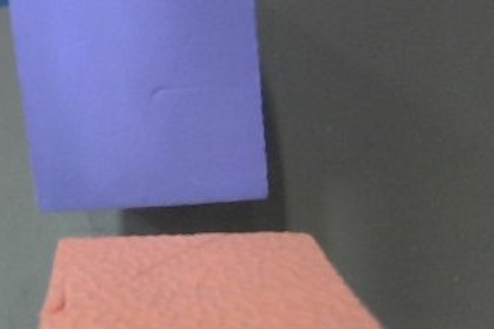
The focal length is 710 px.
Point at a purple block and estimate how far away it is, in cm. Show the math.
Position in the image: (139, 64)
Edge pixels: (23, 101), (259, 80)
Apparent size = √((259 − 23)² + (101 − 80)²) = 237 px
Real size ≈ 6.0 cm
Distance = focal length × real size / apparent size = 710 × 6.0 / 237 = 18.0 cm
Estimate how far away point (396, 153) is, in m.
0.235
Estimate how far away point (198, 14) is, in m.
0.173
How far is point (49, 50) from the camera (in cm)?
17.8
